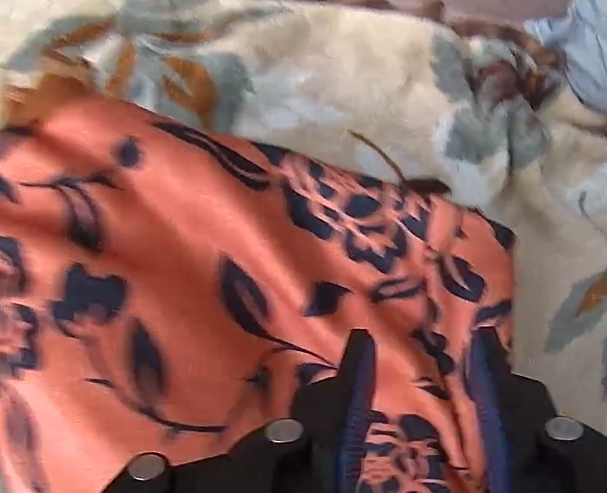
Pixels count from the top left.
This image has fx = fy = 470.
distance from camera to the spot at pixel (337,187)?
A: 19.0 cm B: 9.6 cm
A
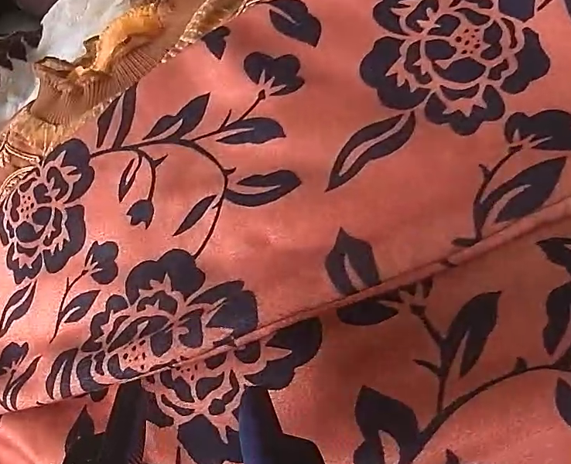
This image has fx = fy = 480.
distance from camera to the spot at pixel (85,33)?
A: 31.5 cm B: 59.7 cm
A
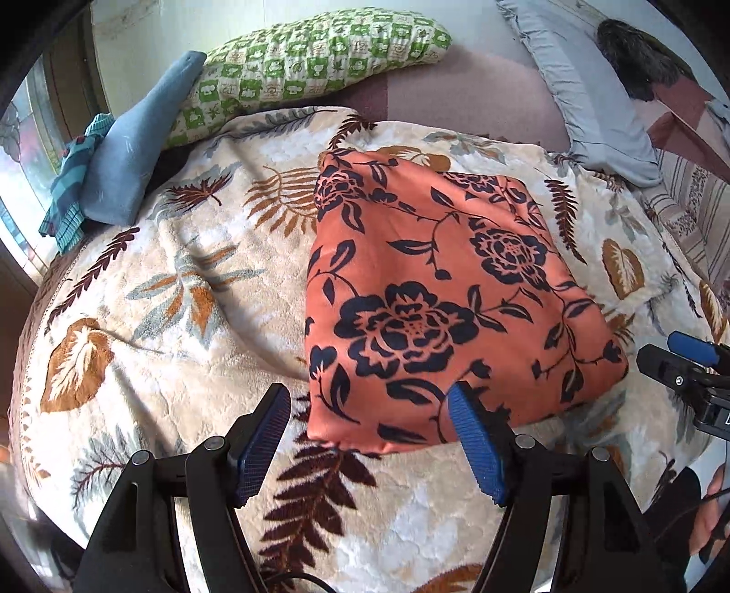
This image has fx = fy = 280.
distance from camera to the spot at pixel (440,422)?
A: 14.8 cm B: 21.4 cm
A
